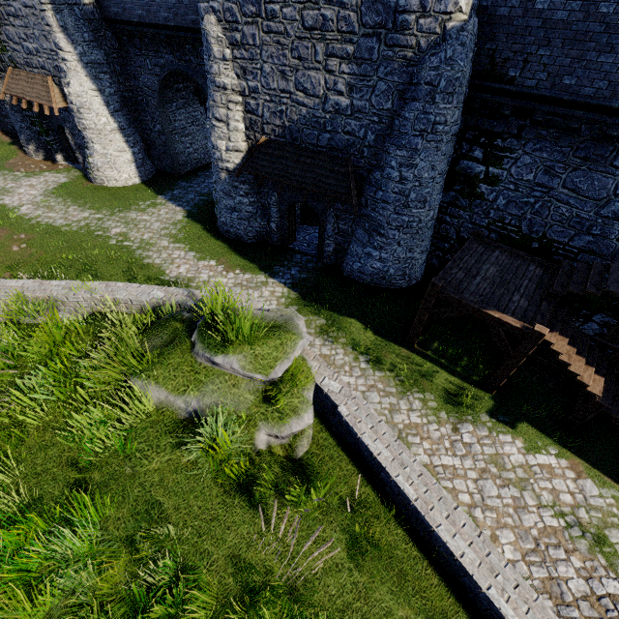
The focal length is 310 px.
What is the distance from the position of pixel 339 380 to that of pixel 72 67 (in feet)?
76.2

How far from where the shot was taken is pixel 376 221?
1281 cm

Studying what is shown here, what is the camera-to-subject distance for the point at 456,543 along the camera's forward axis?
158 inches

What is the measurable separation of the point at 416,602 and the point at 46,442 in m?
5.52

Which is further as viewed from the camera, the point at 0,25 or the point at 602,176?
the point at 0,25

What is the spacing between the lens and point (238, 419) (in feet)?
16.0

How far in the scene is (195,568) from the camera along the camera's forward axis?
12.1 feet

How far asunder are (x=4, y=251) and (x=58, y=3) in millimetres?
12905

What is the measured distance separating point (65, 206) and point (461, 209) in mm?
22555

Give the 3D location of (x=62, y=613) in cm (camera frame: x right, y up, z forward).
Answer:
(-270, -332, 338)

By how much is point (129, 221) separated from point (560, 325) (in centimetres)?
2104

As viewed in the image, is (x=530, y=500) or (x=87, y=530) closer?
(x=87, y=530)

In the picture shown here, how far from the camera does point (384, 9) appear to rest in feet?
30.1

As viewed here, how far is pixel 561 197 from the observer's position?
1080 cm

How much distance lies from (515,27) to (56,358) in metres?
14.2

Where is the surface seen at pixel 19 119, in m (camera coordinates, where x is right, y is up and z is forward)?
(-21.09, 13.84, 22.53)

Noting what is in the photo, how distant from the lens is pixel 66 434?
14.5 feet

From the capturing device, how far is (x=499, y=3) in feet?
29.3

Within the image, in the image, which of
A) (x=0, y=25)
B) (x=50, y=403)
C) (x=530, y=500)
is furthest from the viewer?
(x=0, y=25)

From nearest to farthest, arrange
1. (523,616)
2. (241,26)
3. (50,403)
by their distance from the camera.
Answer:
(523,616) → (50,403) → (241,26)

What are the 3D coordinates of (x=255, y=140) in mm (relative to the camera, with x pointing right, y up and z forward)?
(-2440, 7673, 14070)

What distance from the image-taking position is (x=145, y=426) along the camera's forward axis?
15.6ft

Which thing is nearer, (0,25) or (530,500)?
(530,500)
